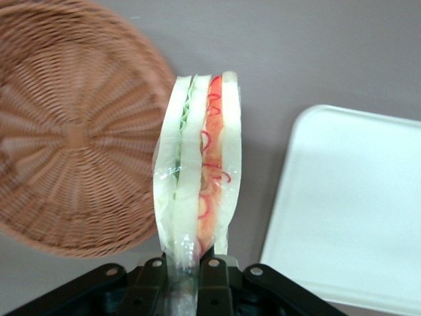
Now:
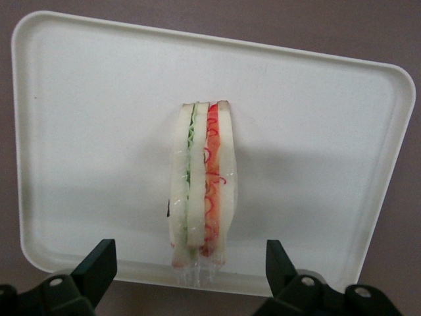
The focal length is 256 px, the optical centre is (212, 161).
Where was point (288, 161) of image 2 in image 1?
out of view
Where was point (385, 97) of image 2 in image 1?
out of view
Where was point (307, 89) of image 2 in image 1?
out of view
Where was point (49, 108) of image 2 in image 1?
[302, 169]
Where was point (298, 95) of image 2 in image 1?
out of view
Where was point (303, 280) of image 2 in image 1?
on the gripper
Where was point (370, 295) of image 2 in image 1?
on the gripper
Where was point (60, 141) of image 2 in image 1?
[304, 193]
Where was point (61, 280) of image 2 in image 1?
on the gripper
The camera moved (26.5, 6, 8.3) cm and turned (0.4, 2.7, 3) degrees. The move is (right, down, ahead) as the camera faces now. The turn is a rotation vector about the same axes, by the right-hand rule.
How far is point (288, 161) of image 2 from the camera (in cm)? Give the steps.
Match in image 1: out of view, so can't triangulate
Depth by eye ≈ 26.8 cm
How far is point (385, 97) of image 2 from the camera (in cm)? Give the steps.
Match in image 1: out of view, so can't triangulate
Depth by eye ≈ 25.4 cm
